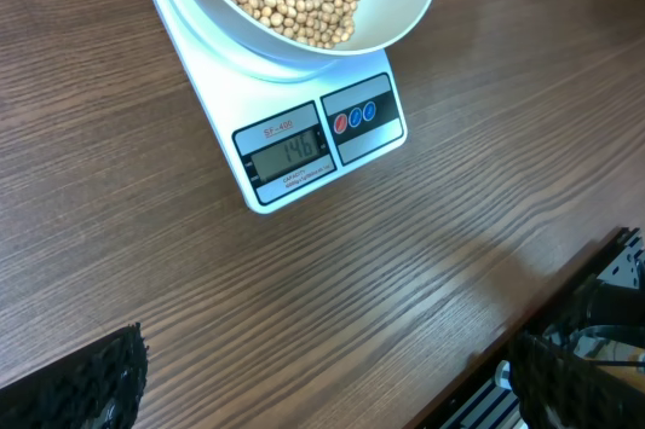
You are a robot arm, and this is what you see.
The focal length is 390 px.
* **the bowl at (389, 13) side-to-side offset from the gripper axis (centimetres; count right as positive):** 3.3
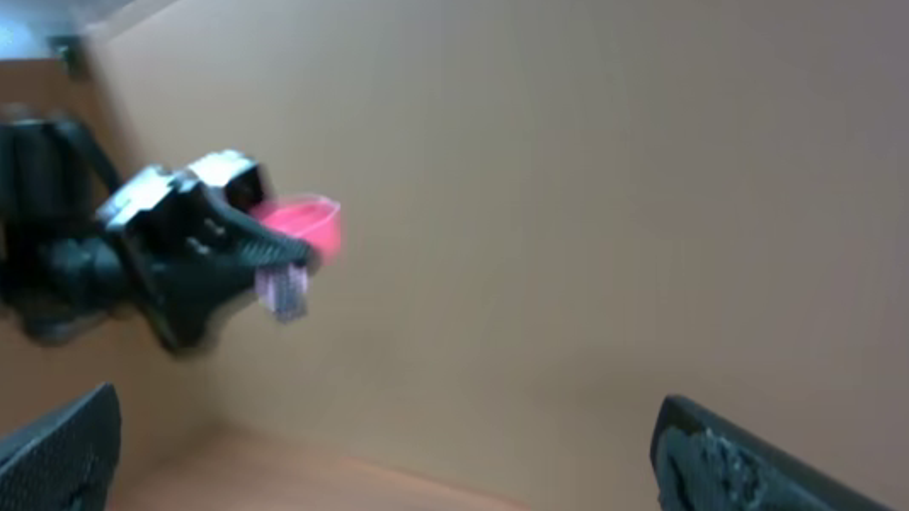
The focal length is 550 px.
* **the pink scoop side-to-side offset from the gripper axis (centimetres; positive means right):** -6.6
